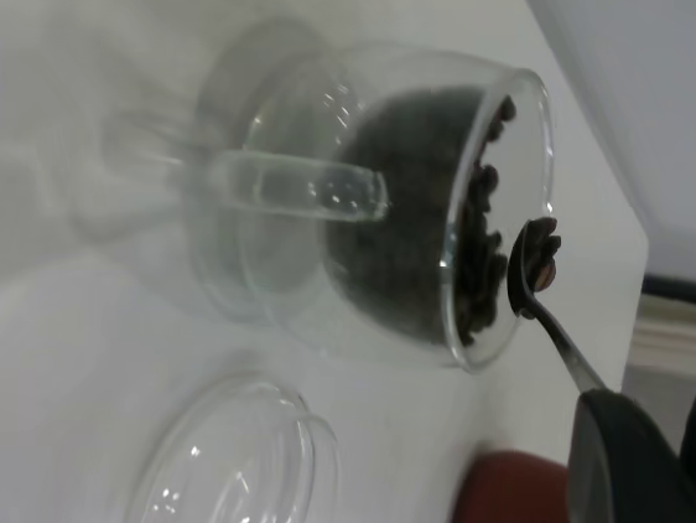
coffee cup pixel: (383, 206)
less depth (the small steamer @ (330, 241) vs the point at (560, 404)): not in view
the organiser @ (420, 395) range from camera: not visible
